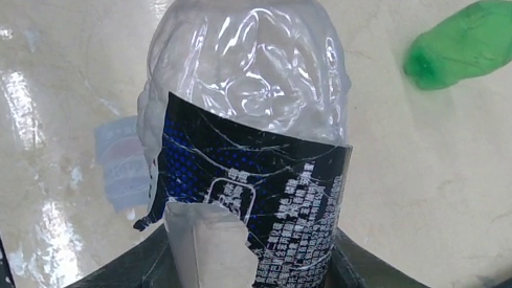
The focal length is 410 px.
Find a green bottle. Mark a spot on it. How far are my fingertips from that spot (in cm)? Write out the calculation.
Where the fingertips would meet: pixel (253, 217), depth ≈ 14.9 cm
Green bottle: pixel (481, 38), depth ≈ 36.0 cm
Forward = object depth - fingertip depth = 36.0 - 14.9 = 21.1 cm
Right of the fingertips ≈ 19.9 cm
Down from the fingertips ≈ -13.2 cm
Total distance = √(forward² + right² + down²) = √(21.1² + 19.9² + (-13.2)²) = 31.9 cm
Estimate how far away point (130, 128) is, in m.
0.382
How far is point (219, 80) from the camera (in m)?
0.076
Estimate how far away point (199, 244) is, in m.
0.083
